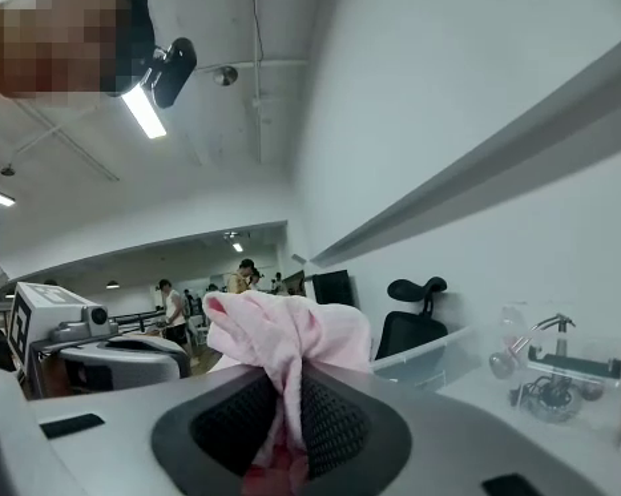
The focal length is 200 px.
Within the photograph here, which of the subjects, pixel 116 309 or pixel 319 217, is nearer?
pixel 319 217

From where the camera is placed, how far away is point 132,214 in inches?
90.79

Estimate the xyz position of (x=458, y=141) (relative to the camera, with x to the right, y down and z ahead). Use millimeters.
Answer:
(473, -343, 542)

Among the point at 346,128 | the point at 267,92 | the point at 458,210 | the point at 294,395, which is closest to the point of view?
the point at 294,395

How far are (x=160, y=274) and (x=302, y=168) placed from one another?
3566mm

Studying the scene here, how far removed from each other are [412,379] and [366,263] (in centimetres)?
129.4

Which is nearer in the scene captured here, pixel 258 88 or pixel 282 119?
pixel 258 88

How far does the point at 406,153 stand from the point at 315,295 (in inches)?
39.46

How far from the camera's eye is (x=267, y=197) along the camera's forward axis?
9.491 feet

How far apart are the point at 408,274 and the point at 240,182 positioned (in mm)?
2609

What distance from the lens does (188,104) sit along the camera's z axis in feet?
5.60

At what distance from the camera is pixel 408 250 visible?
1083 mm

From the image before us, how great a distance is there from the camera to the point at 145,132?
56.08 inches

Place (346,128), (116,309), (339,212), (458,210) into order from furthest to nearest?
(116,309) > (339,212) > (346,128) > (458,210)

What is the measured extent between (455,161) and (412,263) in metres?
0.62

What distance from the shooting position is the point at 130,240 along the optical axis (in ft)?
7.36

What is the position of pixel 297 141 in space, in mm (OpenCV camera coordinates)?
(-143, -1296, 2318)

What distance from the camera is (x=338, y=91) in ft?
3.86

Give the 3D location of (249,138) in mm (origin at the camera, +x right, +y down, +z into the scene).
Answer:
(-841, -1575, 2634)

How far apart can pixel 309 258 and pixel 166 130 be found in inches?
87.74

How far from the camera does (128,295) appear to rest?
319.3cm

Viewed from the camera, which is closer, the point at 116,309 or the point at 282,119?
the point at 282,119

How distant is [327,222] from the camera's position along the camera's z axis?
1861 millimetres
